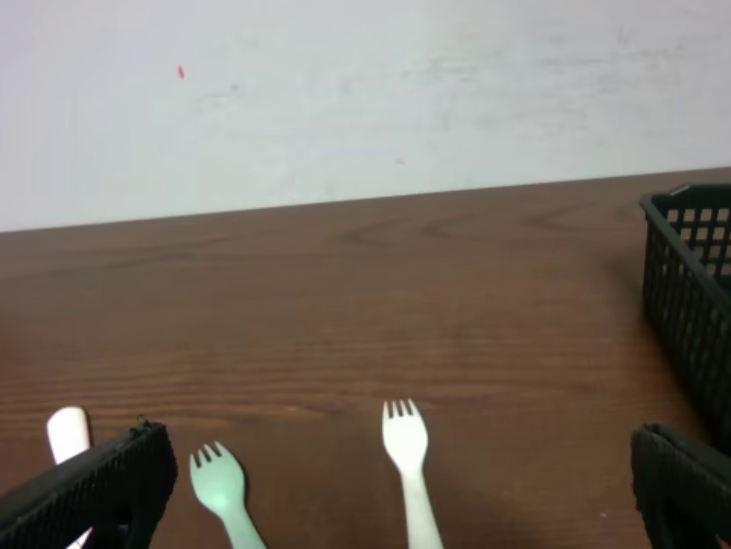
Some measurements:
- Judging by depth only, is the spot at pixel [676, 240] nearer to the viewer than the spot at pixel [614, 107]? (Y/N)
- Y
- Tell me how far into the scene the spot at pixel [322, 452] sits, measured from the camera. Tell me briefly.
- Seen from the camera, the spot at pixel [322, 452] lies at a depth of 11.7 inches.
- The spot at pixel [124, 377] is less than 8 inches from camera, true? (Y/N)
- N
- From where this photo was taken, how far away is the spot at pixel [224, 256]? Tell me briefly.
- The spot at pixel [224, 256] lies at roughly 20.7 inches from the camera.
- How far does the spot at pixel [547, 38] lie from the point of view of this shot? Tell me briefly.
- The camera sees the spot at pixel [547, 38] at a depth of 20.0 inches.
